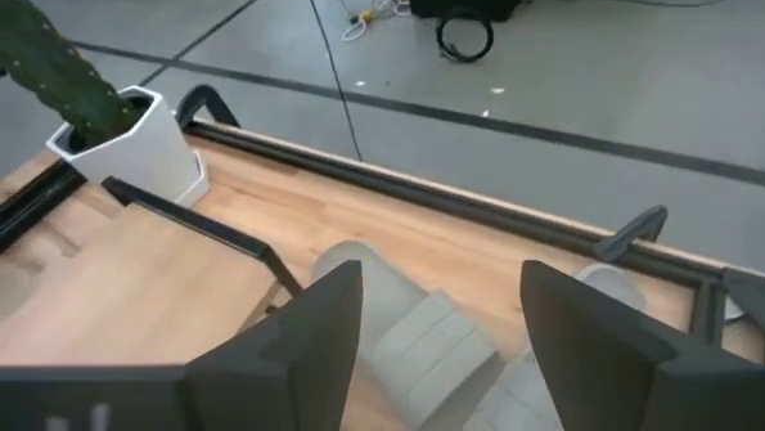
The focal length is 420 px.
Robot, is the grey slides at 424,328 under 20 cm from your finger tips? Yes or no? no
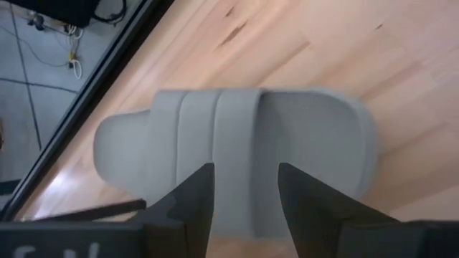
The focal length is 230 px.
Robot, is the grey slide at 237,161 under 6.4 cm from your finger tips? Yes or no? yes
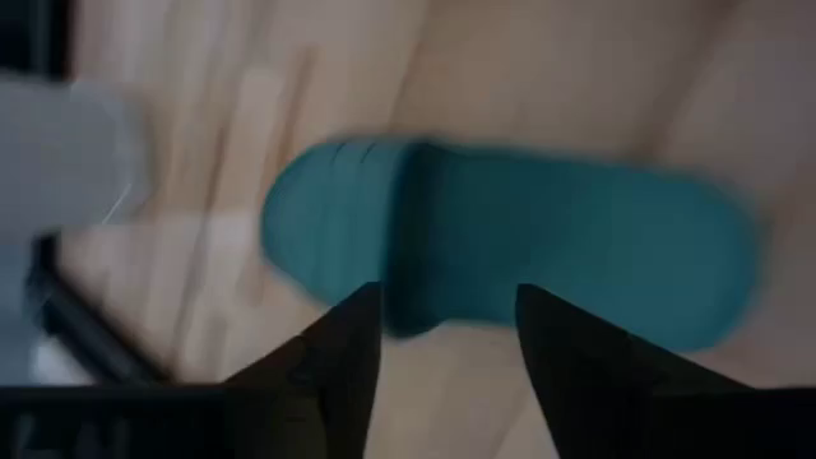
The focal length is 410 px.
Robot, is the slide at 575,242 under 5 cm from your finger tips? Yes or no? no
